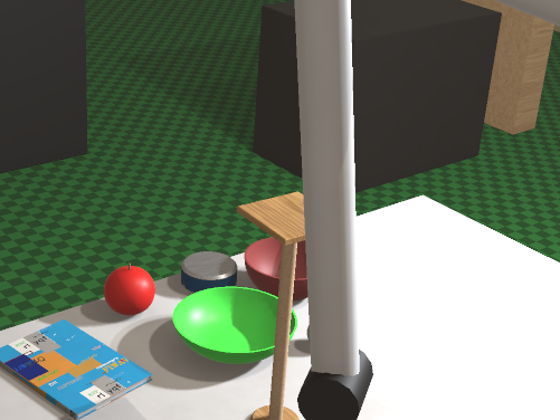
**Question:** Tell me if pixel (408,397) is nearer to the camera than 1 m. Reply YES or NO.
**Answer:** NO

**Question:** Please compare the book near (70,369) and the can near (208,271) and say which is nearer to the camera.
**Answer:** The book

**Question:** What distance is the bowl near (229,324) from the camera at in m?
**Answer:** Roughly 1.47 m

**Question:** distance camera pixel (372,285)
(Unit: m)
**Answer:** Roughly 1.61 m

